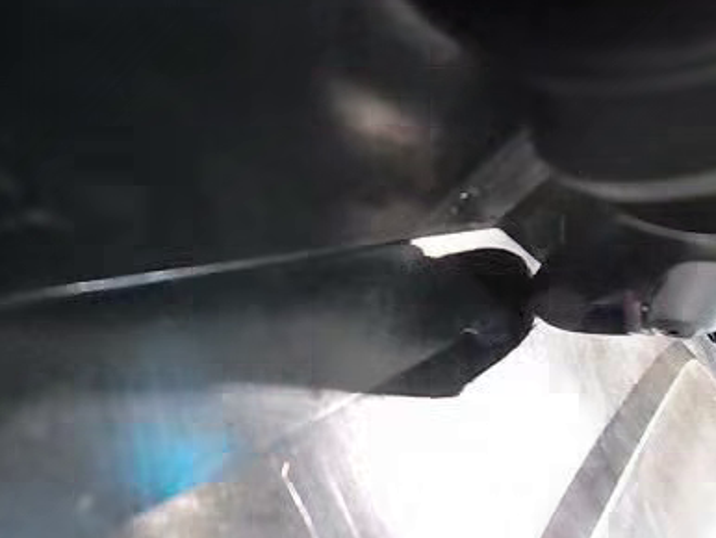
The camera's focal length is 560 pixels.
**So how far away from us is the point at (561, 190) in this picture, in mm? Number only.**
111

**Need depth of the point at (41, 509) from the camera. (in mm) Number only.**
59

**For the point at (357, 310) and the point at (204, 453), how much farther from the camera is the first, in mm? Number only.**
28

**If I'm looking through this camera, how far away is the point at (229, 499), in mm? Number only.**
71

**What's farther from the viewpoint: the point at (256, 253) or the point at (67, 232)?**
point at (256, 253)

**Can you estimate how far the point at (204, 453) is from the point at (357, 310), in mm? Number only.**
39

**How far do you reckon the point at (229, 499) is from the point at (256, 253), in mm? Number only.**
41

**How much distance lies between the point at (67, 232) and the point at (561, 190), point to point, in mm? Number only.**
86

